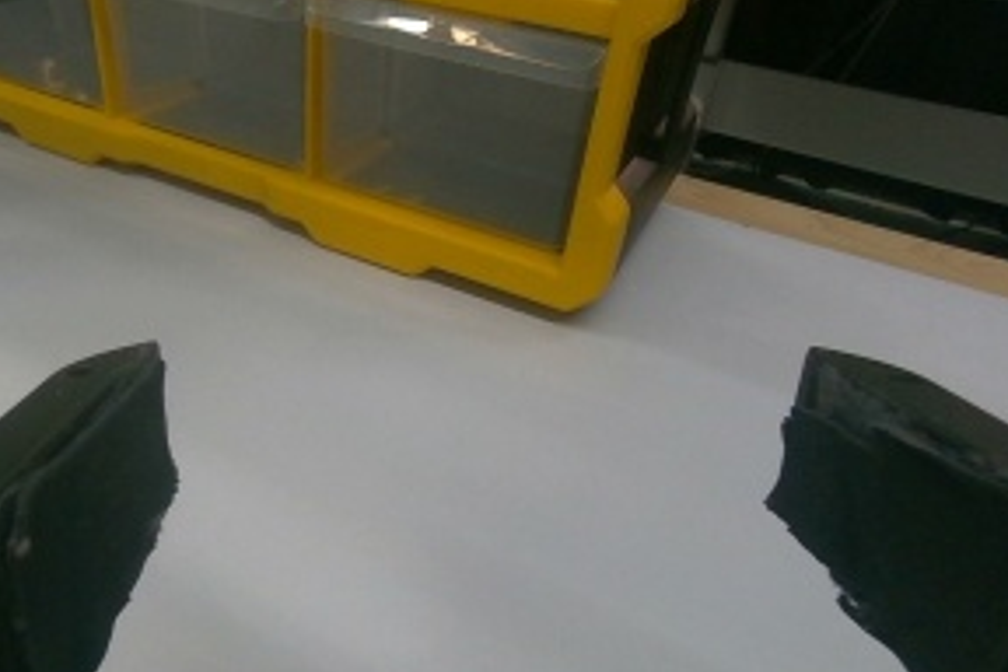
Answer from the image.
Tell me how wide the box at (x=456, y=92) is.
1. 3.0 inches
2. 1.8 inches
1. 3.0 inches

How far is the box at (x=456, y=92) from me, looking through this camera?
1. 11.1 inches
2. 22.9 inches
1. 11.1 inches

